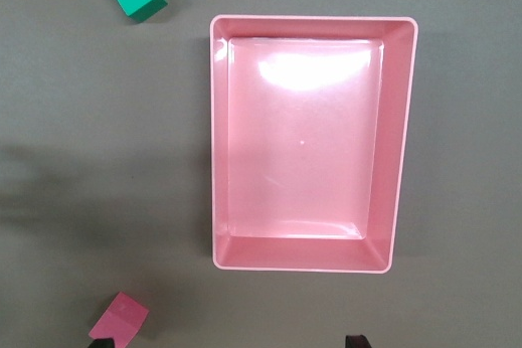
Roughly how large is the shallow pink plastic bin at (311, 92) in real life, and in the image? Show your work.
True size ~ 32.5 cm
Edge pixels: (310, 270), (313, 17)
Apparent size = sqrt((313 - 310)**2 + (270 - 17)**2) = 253 px
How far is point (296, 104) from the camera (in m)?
0.568
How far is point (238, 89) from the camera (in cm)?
56.6
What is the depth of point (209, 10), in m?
0.539
